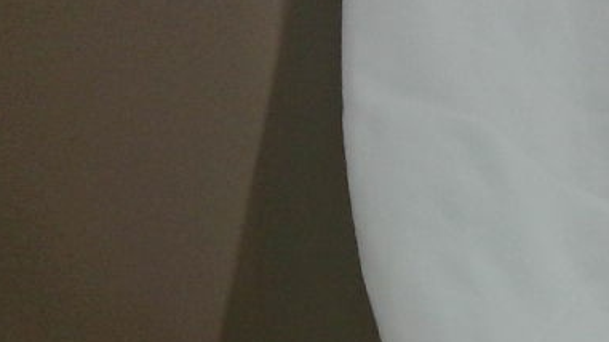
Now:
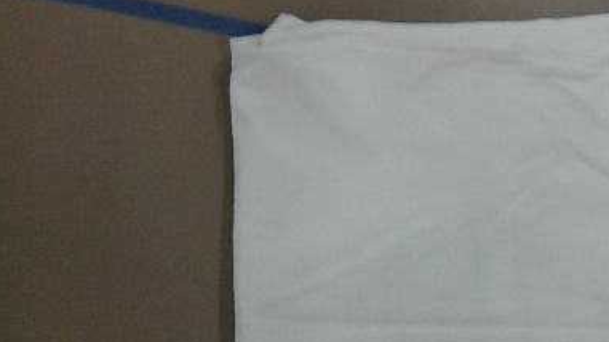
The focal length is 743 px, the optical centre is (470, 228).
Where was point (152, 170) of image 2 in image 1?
out of view
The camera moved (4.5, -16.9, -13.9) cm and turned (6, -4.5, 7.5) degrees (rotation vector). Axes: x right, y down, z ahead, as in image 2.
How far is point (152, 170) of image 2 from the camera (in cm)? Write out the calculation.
Same point in image 1: out of view, so can't triangulate
Depth by eye ≈ 33.3 cm
